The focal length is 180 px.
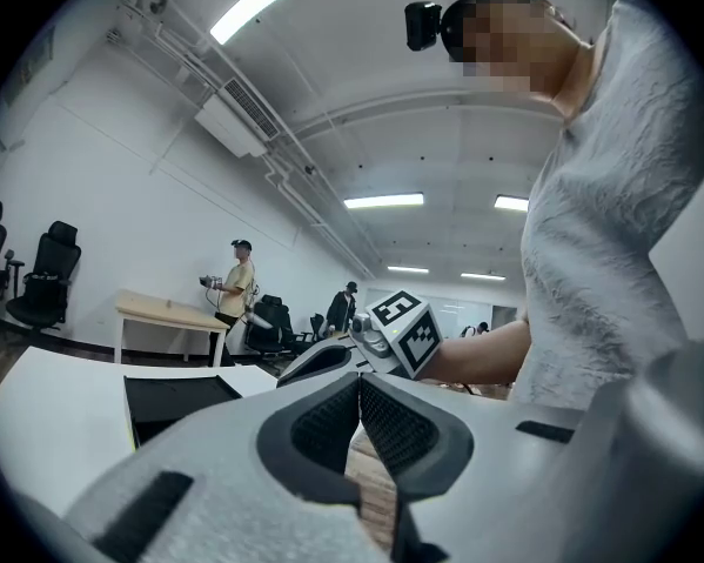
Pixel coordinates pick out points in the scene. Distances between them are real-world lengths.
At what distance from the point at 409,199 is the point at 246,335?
302.5 cm

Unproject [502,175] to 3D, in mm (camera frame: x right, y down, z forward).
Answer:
(2228, -1625, 1953)

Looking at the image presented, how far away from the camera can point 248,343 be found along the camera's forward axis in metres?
2.273

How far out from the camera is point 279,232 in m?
2.980

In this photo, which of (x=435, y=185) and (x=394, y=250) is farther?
(x=394, y=250)

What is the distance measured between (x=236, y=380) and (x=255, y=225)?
256.6 cm

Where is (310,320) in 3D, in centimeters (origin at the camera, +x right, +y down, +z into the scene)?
(-92.3, 86.5, 386.4)

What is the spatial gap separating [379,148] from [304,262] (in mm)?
2497

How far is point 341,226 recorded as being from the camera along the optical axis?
4.365 metres

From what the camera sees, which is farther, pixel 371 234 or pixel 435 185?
pixel 371 234

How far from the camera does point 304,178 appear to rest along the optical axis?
2.597 metres

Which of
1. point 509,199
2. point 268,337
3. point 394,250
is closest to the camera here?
point 509,199

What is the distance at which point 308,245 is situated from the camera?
372.4 cm

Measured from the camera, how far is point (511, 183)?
1.998m

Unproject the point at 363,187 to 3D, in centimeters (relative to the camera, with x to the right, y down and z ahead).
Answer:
(21.5, -180.3, 318.5)

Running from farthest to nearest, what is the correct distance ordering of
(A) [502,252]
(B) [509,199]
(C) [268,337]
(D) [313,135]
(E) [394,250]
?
1. (E) [394,250]
2. (A) [502,252]
3. (C) [268,337]
4. (D) [313,135]
5. (B) [509,199]

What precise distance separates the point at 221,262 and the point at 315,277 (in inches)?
83.53

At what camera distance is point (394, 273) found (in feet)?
18.893

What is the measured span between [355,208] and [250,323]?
10.419 feet

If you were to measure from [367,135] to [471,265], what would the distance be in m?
4.774

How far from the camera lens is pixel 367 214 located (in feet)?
13.337

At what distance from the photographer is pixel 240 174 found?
7.023 feet

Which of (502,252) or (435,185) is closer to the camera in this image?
(435,185)
